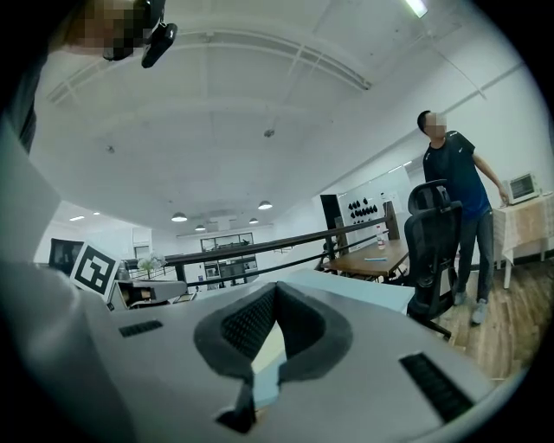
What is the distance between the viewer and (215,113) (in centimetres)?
197.9

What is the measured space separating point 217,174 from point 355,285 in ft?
13.72

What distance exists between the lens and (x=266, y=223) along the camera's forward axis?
6326 mm

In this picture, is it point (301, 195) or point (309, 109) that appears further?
point (301, 195)

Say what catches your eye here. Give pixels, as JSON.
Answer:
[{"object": "office chair", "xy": [431, 250]}, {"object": "person", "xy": [468, 185]}]

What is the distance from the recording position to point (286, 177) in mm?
4691

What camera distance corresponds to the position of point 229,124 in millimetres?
2296

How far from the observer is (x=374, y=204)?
11.525 ft

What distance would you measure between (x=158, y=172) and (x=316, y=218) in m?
4.92

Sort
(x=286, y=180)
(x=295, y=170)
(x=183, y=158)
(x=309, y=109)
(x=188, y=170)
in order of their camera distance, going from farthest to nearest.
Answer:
1. (x=286, y=180)
2. (x=295, y=170)
3. (x=188, y=170)
4. (x=183, y=158)
5. (x=309, y=109)

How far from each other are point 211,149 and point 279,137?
1686 millimetres

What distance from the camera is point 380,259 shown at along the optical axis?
75.9 cm

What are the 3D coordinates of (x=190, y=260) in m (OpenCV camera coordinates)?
(-0.624, 0.307, 0.822)

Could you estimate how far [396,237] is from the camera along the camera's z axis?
1.62 metres

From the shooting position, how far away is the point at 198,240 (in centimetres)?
597.3

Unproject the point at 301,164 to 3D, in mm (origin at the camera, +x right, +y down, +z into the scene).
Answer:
(753, -1640, 3765)

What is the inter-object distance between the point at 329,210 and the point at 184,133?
4559 mm

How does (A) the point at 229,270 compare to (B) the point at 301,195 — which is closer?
(B) the point at 301,195
